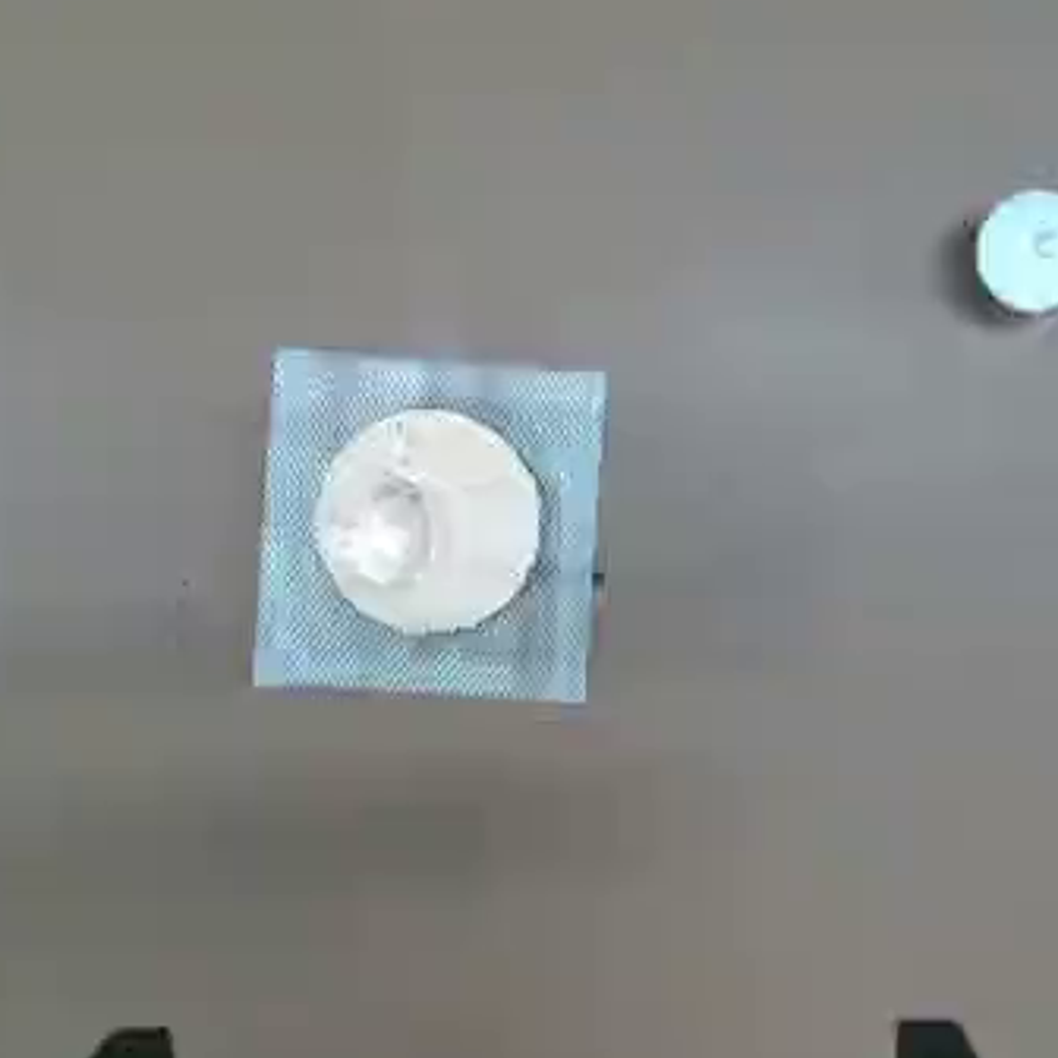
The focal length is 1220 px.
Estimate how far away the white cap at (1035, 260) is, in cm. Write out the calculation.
Actual span: about 5.2 cm
Edges: (1035, 190), (1035, 313)
Apparent span = 313 - 190 = 123 px
Distance from the camera = focal length * actual span / apparent span = 1220 * 5.2 / 123 = 51.6 cm
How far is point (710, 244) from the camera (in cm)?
57.0
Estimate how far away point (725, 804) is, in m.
0.594
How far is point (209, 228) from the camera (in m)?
0.574
